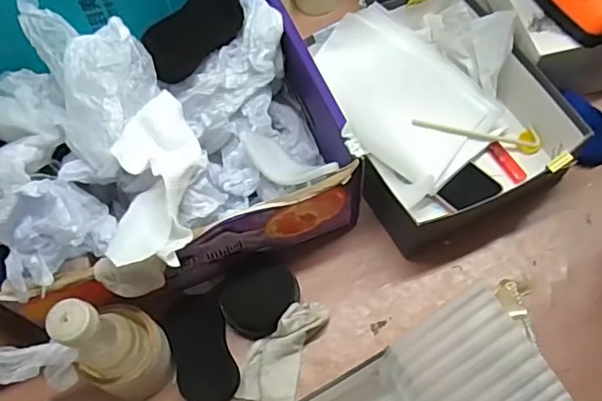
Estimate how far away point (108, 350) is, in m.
0.526
